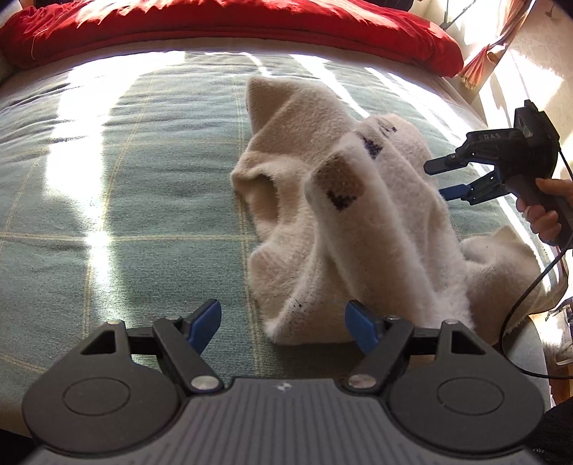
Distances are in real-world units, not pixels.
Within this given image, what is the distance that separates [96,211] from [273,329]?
22.7cm

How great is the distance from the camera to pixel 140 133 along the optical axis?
0.31 meters

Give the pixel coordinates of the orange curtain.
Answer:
(487, 57)

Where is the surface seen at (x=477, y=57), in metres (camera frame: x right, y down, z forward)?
(1.513, -1.437, 1.278)

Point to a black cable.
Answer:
[514,308]

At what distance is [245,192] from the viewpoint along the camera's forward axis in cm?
28.6

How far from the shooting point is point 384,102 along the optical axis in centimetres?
49.9

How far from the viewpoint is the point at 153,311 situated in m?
0.21

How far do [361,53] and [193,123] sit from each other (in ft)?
2.15

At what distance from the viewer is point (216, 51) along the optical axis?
0.50 metres

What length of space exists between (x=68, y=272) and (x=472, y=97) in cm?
241.9

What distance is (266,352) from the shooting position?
0.21m

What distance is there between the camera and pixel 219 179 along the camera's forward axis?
296 millimetres

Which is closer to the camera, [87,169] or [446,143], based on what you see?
[87,169]

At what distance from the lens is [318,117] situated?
0.25 metres

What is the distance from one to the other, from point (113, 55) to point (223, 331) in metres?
0.70

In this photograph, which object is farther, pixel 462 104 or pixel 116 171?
pixel 462 104

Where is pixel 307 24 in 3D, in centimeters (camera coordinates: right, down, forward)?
(6.9, -62.8, 58.3)

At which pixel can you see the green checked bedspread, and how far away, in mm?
(125,200), 255 mm

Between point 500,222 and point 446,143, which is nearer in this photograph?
point 500,222
